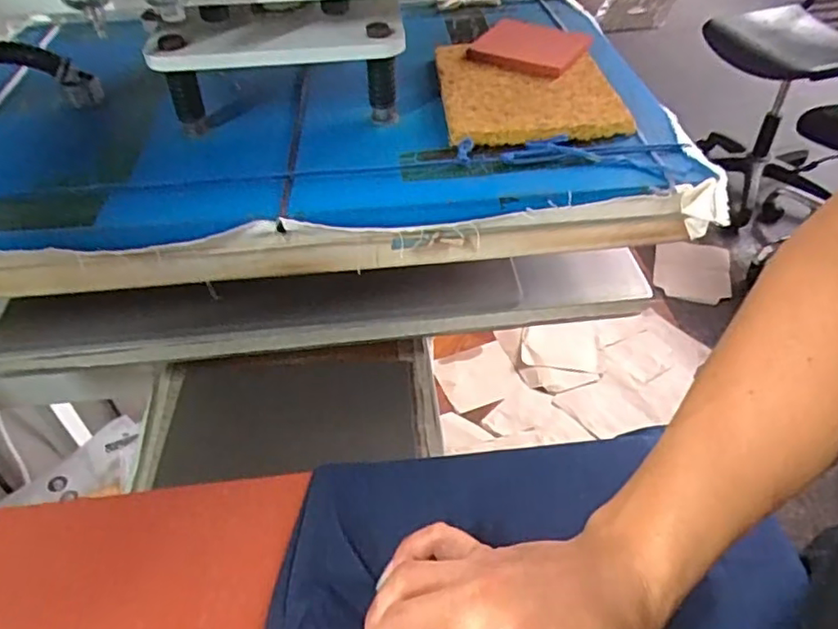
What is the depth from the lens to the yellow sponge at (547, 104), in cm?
51.1
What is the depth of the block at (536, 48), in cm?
55.1
